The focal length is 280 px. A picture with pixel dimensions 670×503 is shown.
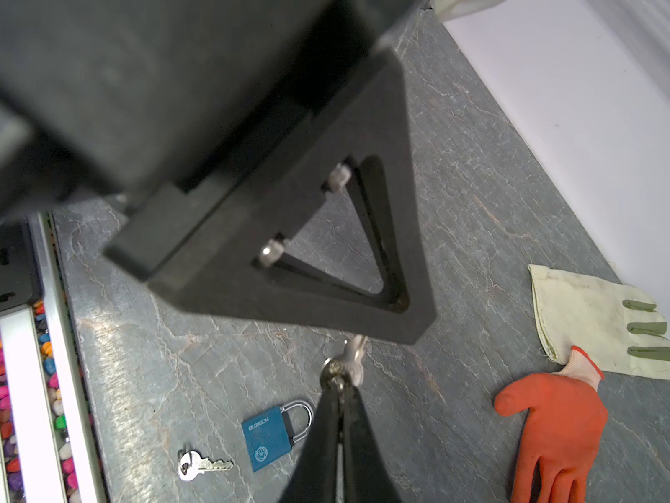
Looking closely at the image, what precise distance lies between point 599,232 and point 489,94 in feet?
1.028

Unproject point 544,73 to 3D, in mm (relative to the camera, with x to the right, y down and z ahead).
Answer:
(382, -304, 500)

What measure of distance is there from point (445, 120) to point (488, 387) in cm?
39.8

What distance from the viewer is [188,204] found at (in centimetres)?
5.1

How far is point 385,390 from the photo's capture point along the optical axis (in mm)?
307

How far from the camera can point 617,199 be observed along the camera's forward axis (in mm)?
470

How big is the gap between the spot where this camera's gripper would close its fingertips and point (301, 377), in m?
0.208

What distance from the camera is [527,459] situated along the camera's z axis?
12.10 inches

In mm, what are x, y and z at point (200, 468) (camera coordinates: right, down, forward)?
(-113, 170, 244)

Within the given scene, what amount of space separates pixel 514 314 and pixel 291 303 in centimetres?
41.5

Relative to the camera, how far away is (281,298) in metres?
0.067

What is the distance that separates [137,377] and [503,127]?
2.157 ft

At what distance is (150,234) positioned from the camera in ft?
0.165

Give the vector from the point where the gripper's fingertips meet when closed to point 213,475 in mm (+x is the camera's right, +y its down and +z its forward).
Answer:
(-103, 130, 150)

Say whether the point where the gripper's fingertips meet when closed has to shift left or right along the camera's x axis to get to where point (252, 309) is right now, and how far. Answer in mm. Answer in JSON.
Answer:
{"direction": "left", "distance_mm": 19}

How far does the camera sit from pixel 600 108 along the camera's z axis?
453 mm

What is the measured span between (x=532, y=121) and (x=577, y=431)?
491 millimetres

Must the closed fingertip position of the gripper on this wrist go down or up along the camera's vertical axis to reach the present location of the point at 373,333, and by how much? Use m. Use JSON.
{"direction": "up", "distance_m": 0.023}

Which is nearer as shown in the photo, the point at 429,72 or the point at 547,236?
the point at 547,236

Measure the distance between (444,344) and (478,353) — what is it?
0.047 metres

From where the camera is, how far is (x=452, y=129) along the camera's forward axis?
0.485 m

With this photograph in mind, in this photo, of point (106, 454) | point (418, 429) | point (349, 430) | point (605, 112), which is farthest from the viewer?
point (605, 112)

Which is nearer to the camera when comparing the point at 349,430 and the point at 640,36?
the point at 349,430

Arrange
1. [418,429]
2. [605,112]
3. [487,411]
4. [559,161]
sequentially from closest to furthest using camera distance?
[418,429]
[487,411]
[605,112]
[559,161]

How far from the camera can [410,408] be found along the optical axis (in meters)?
0.308

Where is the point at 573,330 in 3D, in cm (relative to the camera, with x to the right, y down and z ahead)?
(33.9, 10.5, 40.0)

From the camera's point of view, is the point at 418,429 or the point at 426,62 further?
the point at 426,62
